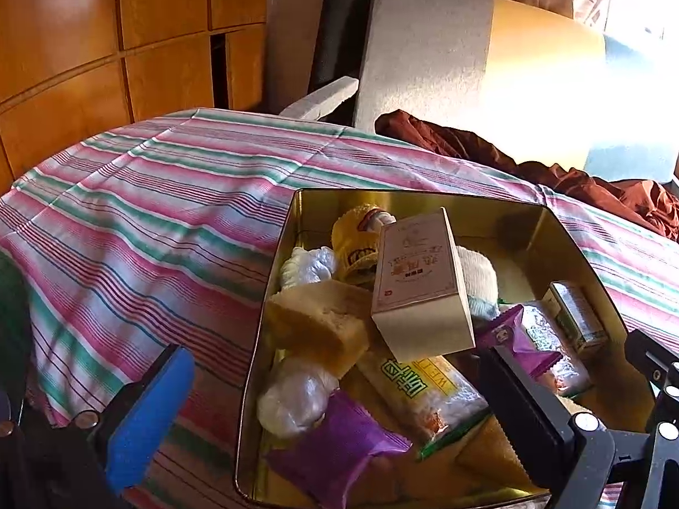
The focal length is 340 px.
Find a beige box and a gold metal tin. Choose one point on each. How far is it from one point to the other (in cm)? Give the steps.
Beige box: pixel (421, 286), depth ≈ 18.4 cm
Gold metal tin: pixel (410, 198), depth ≈ 32.9 cm
Difference across the image ≈ 7.4 cm
Depth difference = 32.9 - 18.4 = 14.5 cm
Distance = sqrt(difference across the image^2 + depth difference^2) = sqrt(7.4^2 + 14.5^2) = 16.3 cm
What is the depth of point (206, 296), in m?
0.28
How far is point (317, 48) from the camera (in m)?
1.04
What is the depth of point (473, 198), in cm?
32.5
